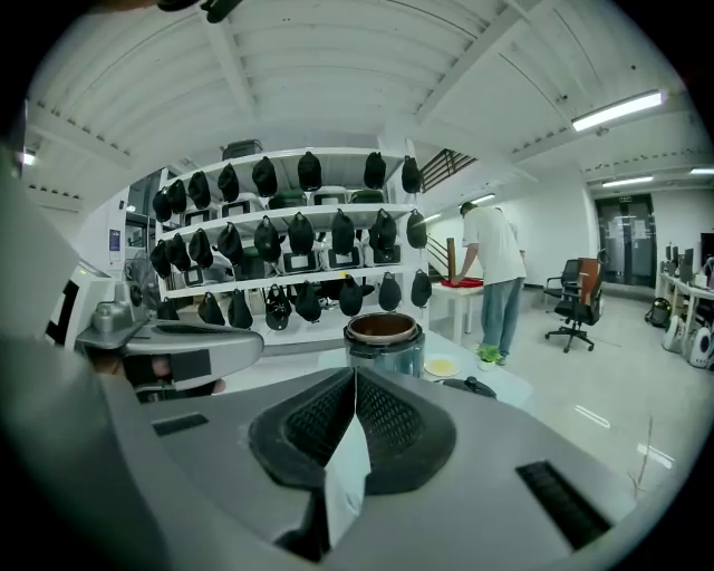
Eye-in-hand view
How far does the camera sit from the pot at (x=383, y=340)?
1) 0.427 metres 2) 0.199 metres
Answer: 1) 0.427 metres
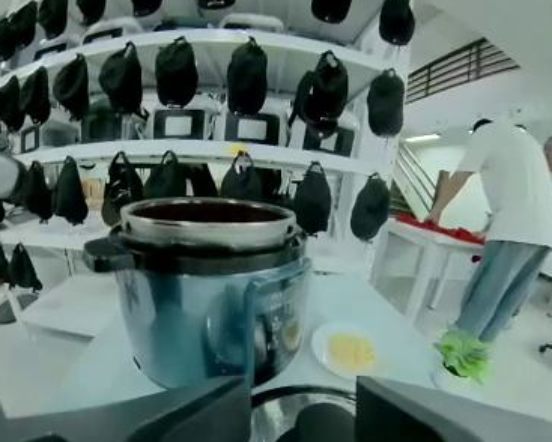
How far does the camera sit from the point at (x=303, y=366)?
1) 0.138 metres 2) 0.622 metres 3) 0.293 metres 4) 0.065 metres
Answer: 3) 0.293 metres
